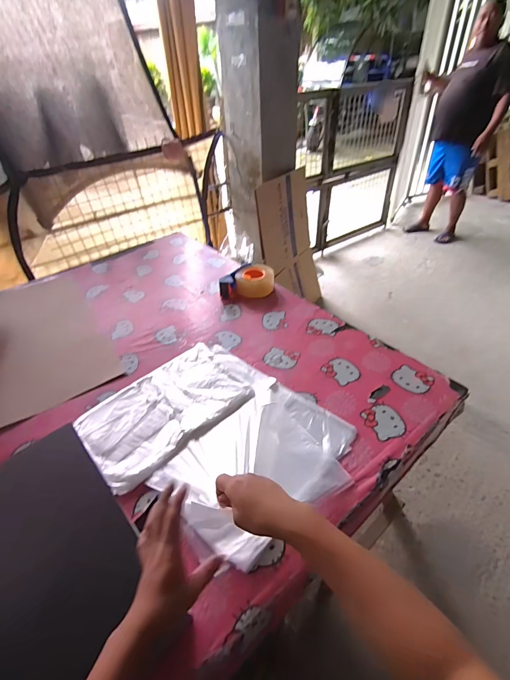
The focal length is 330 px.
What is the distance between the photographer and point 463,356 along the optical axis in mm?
2147

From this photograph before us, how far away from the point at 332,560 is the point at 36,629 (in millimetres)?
482

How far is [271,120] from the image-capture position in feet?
5.742

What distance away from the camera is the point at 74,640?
0.541m

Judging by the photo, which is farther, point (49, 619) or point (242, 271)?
point (242, 271)

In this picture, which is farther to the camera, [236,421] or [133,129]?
[133,129]

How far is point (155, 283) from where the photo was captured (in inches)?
44.01

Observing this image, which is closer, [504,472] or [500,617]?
[500,617]

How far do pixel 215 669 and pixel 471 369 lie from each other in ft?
7.074

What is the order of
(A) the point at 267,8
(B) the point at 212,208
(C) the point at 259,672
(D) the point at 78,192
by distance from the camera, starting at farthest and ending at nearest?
(B) the point at 212,208 → (D) the point at 78,192 → (A) the point at 267,8 → (C) the point at 259,672

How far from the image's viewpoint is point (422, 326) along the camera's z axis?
225.4 cm

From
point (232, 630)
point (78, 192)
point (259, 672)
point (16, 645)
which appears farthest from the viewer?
point (78, 192)

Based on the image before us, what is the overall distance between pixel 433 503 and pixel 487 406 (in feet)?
2.477

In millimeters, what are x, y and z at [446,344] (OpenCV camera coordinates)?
(1260, 29, 2196)

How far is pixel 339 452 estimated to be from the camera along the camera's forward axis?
0.601 m

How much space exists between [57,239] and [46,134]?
46.7 centimetres

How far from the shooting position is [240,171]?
1972 millimetres

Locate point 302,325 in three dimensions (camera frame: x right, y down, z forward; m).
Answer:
(0.129, -0.039, 0.900)

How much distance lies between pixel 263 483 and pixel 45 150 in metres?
1.837

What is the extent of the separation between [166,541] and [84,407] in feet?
1.450

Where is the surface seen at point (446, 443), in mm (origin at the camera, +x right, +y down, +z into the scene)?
(872, 469, 1519)

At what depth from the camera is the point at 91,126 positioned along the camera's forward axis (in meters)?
1.730

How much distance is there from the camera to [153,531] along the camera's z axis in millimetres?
409
